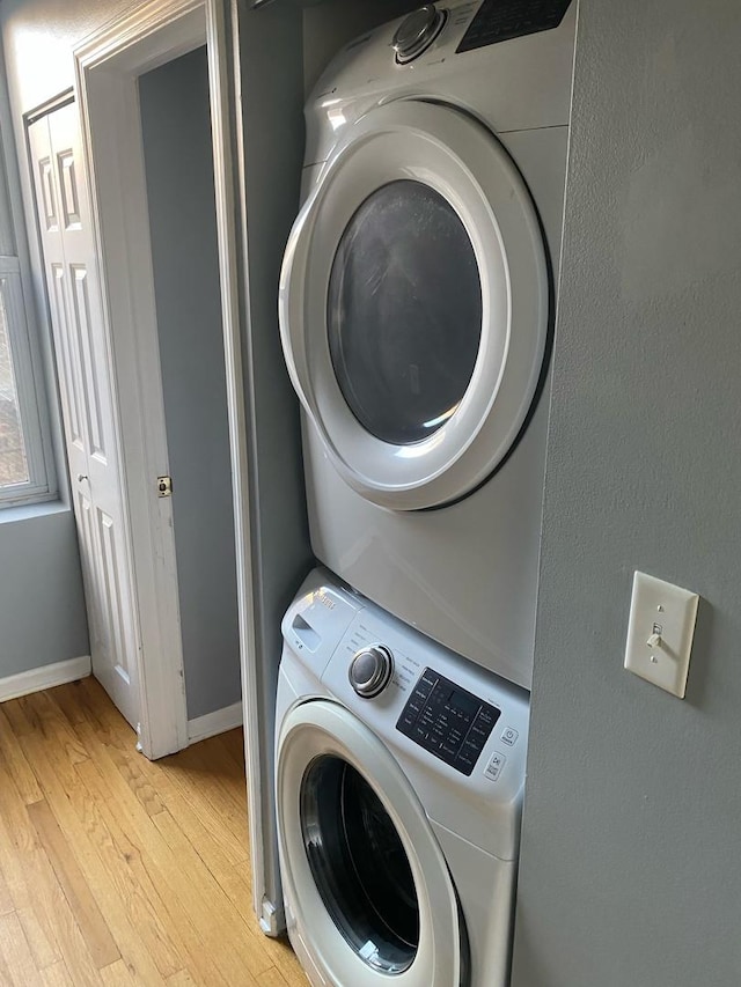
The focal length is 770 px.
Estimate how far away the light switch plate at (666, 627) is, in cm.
78.2
